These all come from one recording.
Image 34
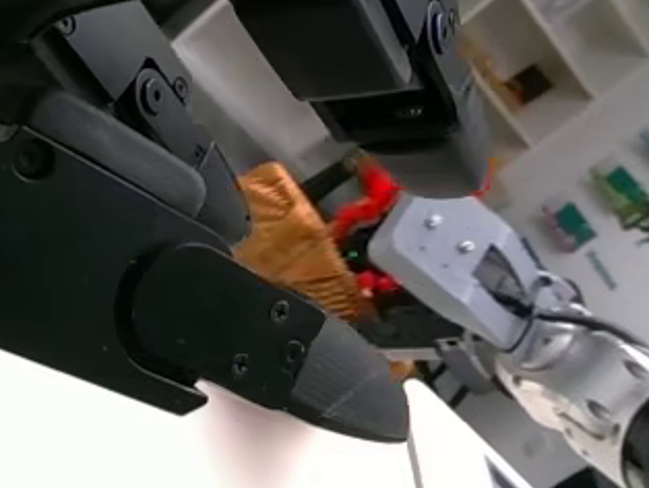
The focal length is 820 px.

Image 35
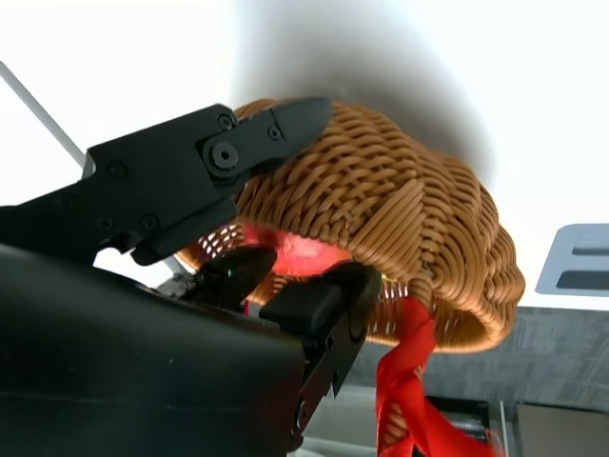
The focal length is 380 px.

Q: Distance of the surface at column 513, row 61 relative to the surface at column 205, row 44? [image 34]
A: About 158cm.
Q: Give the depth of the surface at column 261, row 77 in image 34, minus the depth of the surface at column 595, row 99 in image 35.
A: 347cm.
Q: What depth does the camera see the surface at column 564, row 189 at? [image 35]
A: About 26cm.
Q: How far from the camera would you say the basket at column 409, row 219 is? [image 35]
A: About 14cm.
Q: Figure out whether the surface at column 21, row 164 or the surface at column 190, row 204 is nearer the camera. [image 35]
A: The surface at column 190, row 204.
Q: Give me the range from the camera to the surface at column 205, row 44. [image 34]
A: About 353cm.
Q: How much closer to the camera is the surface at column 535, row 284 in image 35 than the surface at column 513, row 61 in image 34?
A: 373cm.
